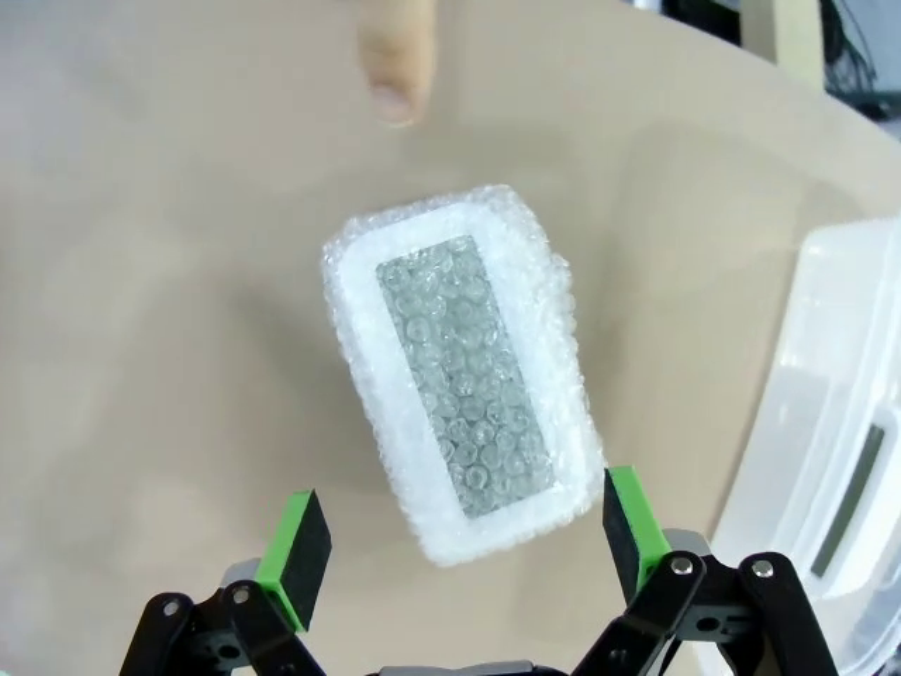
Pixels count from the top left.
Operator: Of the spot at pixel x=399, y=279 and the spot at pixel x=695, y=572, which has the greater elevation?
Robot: spot at pixel x=695, y=572
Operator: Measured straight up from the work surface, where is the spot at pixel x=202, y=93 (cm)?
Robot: 0.0
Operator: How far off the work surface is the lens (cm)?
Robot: 24.4
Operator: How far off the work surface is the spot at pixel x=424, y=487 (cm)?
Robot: 6.9
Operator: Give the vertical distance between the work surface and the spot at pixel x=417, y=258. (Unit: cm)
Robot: 5.5
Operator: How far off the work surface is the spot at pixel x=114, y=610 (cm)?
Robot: 0.0
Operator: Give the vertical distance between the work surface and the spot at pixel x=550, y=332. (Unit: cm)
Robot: 6.1
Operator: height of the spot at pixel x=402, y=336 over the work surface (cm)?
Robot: 5.9
